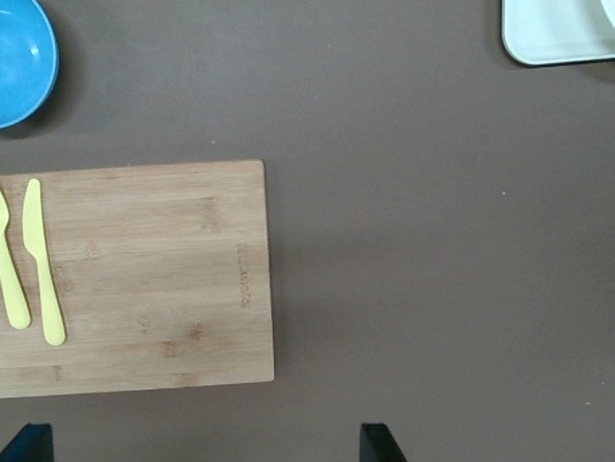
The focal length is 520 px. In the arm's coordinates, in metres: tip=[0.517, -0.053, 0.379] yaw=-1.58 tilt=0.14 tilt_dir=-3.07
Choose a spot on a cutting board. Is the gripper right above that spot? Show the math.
Cutting board: at (160, 246)
Spot straight below the gripper: (226, 217)
Offset right in the image ≈ -0.068 m
Offset up in the image ≈ -0.029 m
Image right, in the arm's axes = (cos(yaw), sin(yaw)) = (cos(-1.58), sin(-1.58)) = (-0.009, -1.000)
Image up, in the arm's axes = (-sin(yaw), cos(yaw)) = (1.000, -0.009)
Move = offset right × image right + offset up × image up = -0.068 × (-0.009, -1.000) + (-0.029) × (1.000, -0.009) = (-0.028, 0.068) m
Target = tip + move = (0.517, -0.053) + (-0.028, 0.068) = (0.489, 0.015) m
Distance to move = √((-0.028)² + 0.068²) = 0.074 m
Lined up (within 0.02 m)? 0.074 ≥ 0.02, so no
